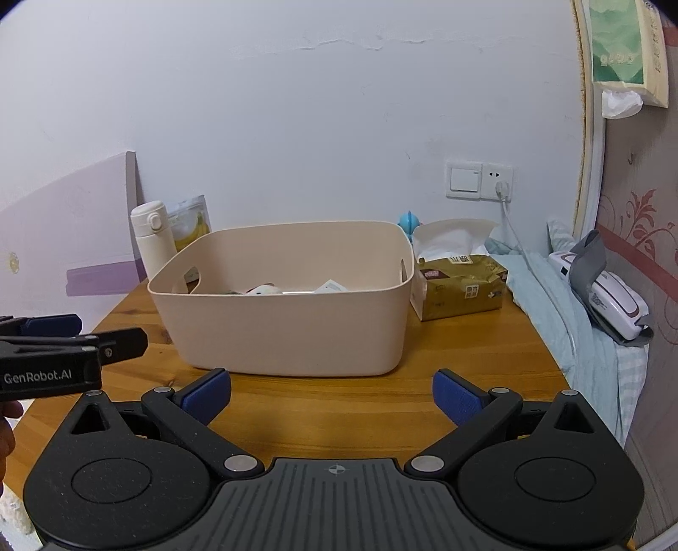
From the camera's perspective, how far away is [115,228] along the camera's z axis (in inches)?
26.53

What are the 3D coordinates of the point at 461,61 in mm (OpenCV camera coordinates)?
(271, -516, 508)

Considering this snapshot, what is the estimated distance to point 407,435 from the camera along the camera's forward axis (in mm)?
270

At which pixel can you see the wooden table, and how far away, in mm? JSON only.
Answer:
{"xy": [331, 407], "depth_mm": 307}

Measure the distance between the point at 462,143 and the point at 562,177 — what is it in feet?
0.965

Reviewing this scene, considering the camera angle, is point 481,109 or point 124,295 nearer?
point 481,109

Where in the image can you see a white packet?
(332, 287)

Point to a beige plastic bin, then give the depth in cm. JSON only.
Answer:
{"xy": [288, 334], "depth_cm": 29.7}

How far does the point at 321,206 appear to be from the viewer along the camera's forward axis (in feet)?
2.347

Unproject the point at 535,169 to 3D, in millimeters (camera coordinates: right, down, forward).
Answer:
(484, -312, 614)

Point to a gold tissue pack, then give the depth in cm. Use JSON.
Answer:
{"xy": [461, 284], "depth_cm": 39.2}

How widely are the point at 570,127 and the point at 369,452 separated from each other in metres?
0.834

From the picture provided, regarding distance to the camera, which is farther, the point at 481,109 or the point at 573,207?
the point at 573,207

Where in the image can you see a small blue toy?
[409, 223]

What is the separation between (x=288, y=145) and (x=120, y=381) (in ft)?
1.886

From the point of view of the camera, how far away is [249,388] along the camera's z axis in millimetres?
335

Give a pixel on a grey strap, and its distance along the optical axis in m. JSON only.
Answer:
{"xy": [585, 267], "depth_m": 0.448}

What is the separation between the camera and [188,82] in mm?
562

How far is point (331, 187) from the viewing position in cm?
69.0

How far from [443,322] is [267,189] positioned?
0.508m

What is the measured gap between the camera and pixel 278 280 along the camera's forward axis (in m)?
0.489

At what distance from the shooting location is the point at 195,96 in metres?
0.582

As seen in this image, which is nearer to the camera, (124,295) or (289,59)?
(289,59)
